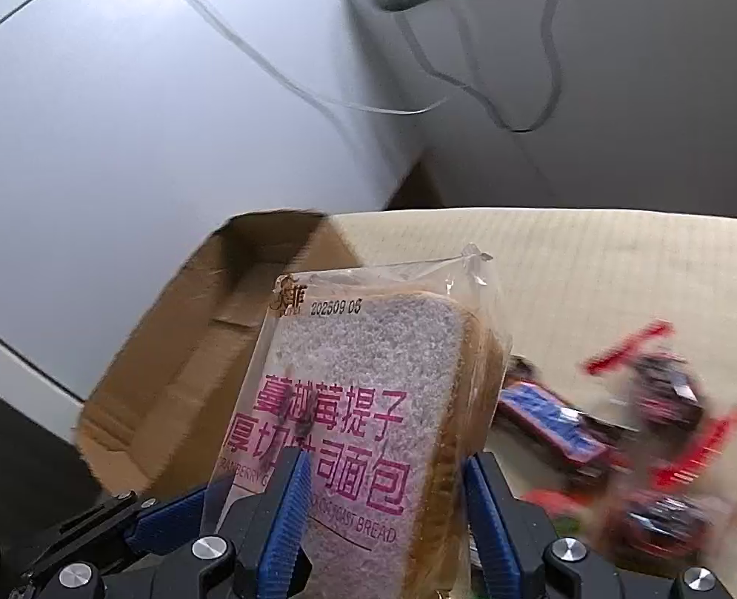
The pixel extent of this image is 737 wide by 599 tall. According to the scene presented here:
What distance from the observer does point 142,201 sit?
1.329ft

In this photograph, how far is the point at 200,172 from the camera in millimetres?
453

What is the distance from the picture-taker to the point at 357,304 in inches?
5.26

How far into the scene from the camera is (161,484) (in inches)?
9.56

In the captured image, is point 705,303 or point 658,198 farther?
point 658,198

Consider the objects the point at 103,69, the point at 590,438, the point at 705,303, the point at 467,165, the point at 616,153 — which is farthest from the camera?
the point at 467,165

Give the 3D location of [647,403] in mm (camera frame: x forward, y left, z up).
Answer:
(173, -125, -44)

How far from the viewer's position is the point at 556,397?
8.15 inches

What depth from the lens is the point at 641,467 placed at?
16.0 cm

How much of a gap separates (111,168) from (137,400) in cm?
22.3

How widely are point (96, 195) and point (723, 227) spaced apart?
0.51 m

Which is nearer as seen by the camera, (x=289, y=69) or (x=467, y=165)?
(x=289, y=69)

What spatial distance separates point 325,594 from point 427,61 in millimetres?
670

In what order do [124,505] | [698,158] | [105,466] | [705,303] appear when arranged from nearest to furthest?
[124,505]
[705,303]
[105,466]
[698,158]

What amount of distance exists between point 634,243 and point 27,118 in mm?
496

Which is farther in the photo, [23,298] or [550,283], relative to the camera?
[23,298]

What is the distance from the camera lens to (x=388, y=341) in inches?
4.80

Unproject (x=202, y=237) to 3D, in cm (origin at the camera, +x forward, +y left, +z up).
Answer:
(46.3, 17.7, 6.9)

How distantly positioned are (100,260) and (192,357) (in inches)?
5.20

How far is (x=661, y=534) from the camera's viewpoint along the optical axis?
12.9 centimetres

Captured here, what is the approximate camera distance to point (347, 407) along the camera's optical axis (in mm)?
121

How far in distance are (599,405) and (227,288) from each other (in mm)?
365

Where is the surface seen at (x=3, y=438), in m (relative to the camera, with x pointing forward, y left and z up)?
(0.315, 0.350, -0.120)
